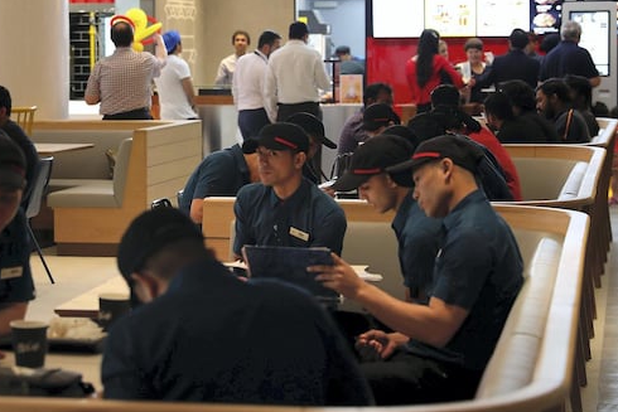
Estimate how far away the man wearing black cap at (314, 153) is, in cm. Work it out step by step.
Edge pixels: (297, 113), (319, 184)
Physical size ≈ 33.4 cm
Size in pixels = √((319 - 297)² + (184 - 113)²) = 74 px
Focal length ≈ 1410 px
Distance from the camera = focal length · physical size / size in pixels = 1410 · 33.4 / 74 = 636.4 cm
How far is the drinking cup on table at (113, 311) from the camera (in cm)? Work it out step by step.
Edge pixels: (106, 296), (106, 330)
Physical size ≈ 8.7 cm
Size in pixels = 330 - 296 = 34 px
Distance from the camera = focal length · physical size / size in pixels = 1410 · 8.7 / 34 = 360.8 cm
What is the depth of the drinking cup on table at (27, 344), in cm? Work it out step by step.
Edge pixels: (29, 320), (29, 368)
Physical size ≈ 10.5 cm
Size in pixels = 368 - 320 = 48 px
Distance from the camera = focal length · physical size / size in pixels = 1410 · 10.5 / 48 = 308.4 cm
